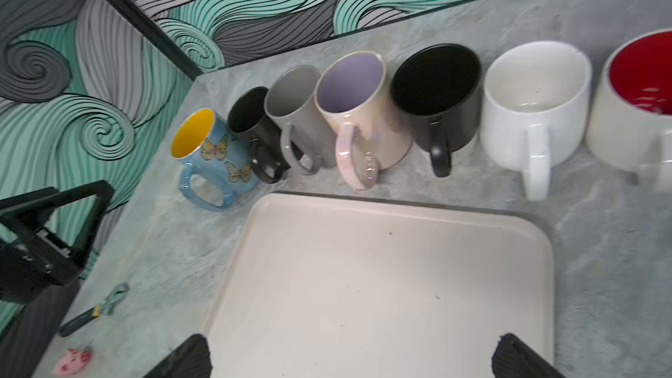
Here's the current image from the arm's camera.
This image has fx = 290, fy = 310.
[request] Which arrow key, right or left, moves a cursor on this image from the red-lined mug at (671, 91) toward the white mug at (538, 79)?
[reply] left
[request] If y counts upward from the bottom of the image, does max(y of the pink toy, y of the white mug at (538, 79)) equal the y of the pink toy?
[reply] no
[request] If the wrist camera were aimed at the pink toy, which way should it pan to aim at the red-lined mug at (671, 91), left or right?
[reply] right
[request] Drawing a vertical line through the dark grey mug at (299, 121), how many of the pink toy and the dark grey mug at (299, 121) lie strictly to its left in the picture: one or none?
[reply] one
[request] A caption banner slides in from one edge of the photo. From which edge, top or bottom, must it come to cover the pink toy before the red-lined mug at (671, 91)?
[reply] bottom
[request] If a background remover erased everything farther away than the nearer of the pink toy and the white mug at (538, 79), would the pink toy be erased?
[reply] yes
